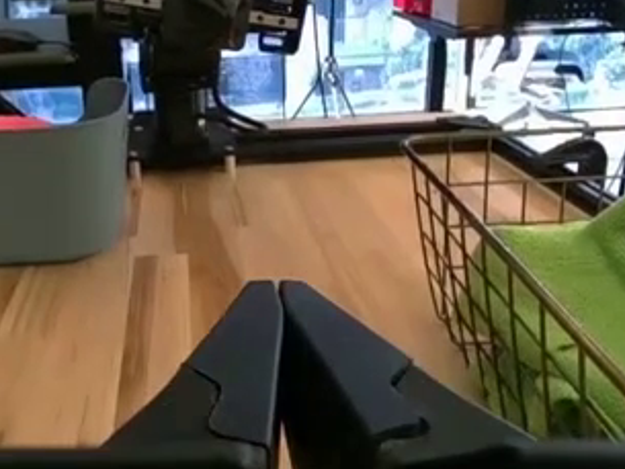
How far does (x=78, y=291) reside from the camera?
0.488 meters

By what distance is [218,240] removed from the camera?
22.80 inches

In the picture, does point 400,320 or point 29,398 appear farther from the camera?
point 400,320

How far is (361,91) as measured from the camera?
12.468 feet

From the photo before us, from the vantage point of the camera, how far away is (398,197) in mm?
681

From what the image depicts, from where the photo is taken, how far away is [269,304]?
0.096 metres

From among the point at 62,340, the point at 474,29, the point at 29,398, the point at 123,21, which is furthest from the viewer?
the point at 474,29

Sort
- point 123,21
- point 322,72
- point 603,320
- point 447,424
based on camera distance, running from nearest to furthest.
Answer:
point 447,424 < point 603,320 < point 123,21 < point 322,72

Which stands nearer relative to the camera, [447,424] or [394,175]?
[447,424]

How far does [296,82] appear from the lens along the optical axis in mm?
3734

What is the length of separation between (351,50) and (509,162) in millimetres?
3080

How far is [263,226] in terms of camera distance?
61.0cm

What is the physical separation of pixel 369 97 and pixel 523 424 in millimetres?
3605

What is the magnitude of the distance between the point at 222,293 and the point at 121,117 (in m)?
0.161

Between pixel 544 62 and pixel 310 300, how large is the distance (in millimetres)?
3713

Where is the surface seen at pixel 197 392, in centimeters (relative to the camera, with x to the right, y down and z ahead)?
(-1.2, 1.6, 6.8)

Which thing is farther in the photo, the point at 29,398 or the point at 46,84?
the point at 46,84

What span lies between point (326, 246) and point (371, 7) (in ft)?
10.935

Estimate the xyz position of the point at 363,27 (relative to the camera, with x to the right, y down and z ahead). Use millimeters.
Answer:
(273, -1143, 3678)

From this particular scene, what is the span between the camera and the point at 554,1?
238.4cm

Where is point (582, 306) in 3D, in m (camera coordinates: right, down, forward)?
(0.118, 0.031, 0.316)

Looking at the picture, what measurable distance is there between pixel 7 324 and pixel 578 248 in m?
0.358

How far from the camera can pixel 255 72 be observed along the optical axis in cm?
357.9
